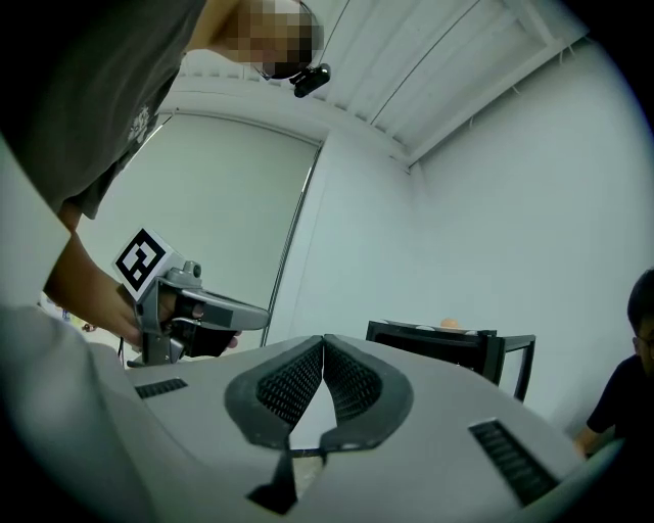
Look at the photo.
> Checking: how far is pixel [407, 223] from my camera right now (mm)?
Pixel [407, 223] sits about 1293 millimeters away.
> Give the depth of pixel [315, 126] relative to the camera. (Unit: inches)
About 50.0 inches.
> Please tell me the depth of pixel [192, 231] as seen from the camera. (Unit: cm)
96.1 centimeters from the camera.
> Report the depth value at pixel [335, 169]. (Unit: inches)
45.4 inches from the camera.
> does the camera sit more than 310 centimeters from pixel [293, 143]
No.
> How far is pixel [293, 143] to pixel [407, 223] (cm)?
They're about 141.8 centimeters apart.
